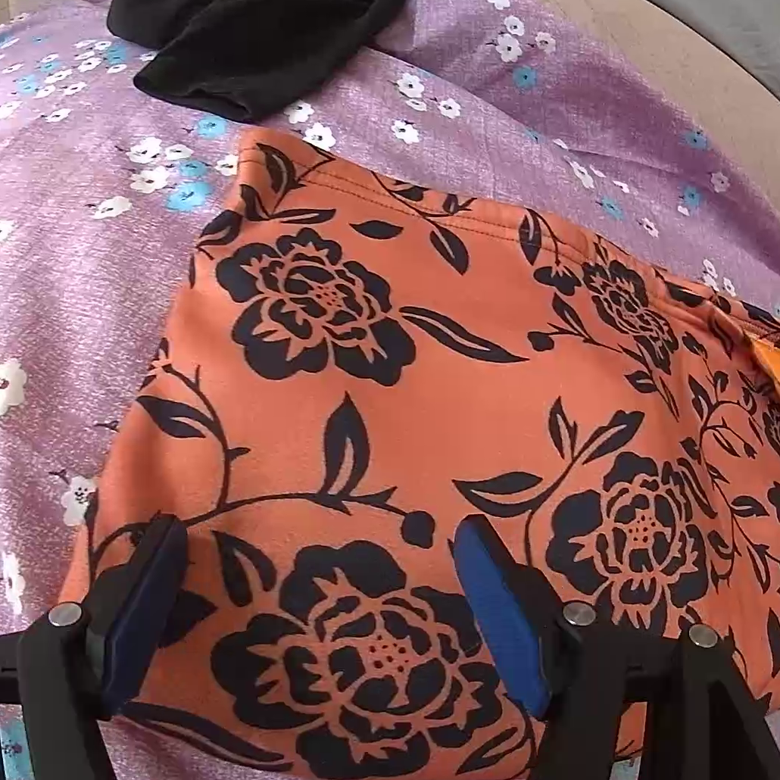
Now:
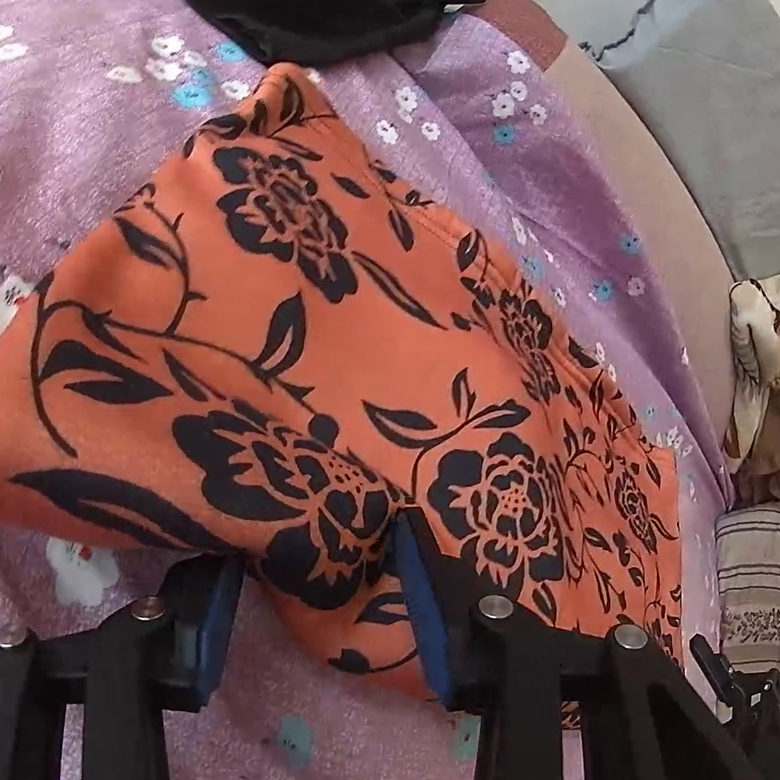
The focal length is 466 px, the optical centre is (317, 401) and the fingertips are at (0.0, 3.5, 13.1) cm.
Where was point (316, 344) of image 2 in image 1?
[384, 442]
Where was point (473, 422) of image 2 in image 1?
[581, 458]
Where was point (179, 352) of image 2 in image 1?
[235, 524]
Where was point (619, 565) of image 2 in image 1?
[778, 525]
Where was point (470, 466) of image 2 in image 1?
[588, 508]
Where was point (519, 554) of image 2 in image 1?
[658, 585]
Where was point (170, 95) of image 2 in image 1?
[165, 207]
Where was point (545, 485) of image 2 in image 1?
[675, 494]
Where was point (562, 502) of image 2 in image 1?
[699, 492]
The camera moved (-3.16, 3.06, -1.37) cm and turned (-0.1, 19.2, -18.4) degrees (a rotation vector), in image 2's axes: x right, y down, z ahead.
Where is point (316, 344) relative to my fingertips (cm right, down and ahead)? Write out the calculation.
In image 1: (384, 442)
Lens distortion: small
Corrected for the turn = (384, 442) rotated by (0.1, -19.2, 18.4) degrees = (212, 436)
Parallax in x = 212 − 316 = -104 px
Pixels from centre = 212 − 317 = -105 px
Depth = (focal length × move right − pixels from centre × move ahead) ÷ parallax = (466 × (-3.16) − (-105) × (-1.37)) ÷ (-104) = (-1472.56 − 143.85) ÷ (-104) = -1616.41 ÷ (-104) = 15.5 cm
Right of the camera = (x − centre x) × depth ÷ focal length = (316 − 317) × 15.5 ÷ 466 = 0.0 cm
Down from the camera = (y − centre y) × depth ÷ focal length = (344 − 401) × 15.5 ÷ 466 = -1.9 cm
From the fingertips = (right, down, depth) − fingertips = (0.0, -1.9, 15.5) − (0.0, 3.5, 13.1) = (0.0, -5.4, 2.4) cm
Would the fingertips close on that exact spot? no
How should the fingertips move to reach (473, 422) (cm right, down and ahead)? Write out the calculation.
In image 1: (581, 458)
Lens distortion: too large to triangulate
Depth ≈ 17.6 cm
Right of the camera ≈ 6.1 cm
Down from the camera ≈ 0.9 cm
From the fingertips = (right, down, depth) − fingertips = (6.1, 0.9, 17.6) − (0.0, 3.5, 13.1) = (6.1, -2.6, 4.5) cm
Would the fingertips close on that exact spot? no
